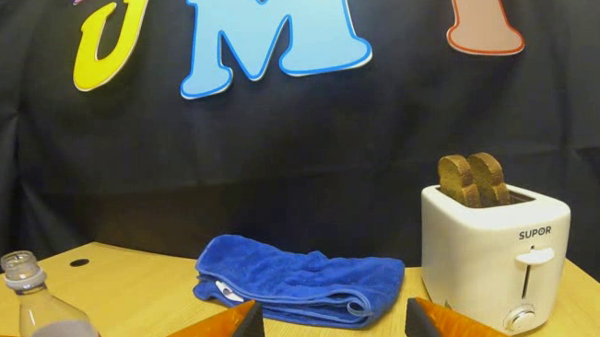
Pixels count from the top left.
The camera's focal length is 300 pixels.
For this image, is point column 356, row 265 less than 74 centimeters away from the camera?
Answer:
Yes
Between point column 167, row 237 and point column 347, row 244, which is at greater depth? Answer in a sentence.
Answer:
When point column 167, row 237 and point column 347, row 244 are compared by camera distance, the farther is point column 167, row 237.
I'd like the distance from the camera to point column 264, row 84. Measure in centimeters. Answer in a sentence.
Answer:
Point column 264, row 84 appears at a camera distance of 47.5 centimeters.
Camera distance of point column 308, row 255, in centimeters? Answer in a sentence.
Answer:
Point column 308, row 255 has a depth from the camera of 48.3 centimeters.
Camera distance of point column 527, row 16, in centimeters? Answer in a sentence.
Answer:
Seen from the camera, point column 527, row 16 lies at a depth of 35.1 centimeters.
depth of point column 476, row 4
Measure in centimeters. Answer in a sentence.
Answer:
Along the camera's viewing axis, point column 476, row 4 is 37.7 centimeters out.
